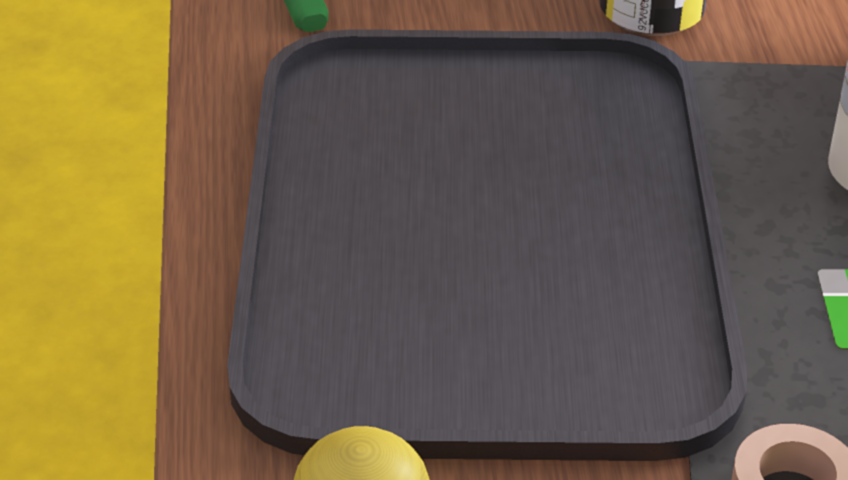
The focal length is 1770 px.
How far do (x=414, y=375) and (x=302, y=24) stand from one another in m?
0.281

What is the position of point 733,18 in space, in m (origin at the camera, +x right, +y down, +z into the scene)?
(0.179, -0.128, 1.021)

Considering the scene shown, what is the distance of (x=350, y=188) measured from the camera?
895mm

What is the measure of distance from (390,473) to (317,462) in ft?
0.098

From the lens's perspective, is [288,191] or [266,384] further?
[288,191]

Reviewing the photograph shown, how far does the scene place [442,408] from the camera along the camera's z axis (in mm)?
781

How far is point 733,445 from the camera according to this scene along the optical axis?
77.0cm

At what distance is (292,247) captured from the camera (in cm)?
86.1

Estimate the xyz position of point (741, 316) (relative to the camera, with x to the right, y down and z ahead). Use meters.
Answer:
(0.149, 0.036, 0.831)

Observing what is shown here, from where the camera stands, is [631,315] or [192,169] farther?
[192,169]

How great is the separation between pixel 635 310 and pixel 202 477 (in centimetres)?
21.8

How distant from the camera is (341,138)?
926 mm

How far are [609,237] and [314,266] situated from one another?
0.477 ft

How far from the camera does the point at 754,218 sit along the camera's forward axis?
0.884 metres

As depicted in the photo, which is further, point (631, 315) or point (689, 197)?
point (689, 197)

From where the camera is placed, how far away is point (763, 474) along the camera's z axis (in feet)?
2.475

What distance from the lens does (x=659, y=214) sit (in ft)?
2.891
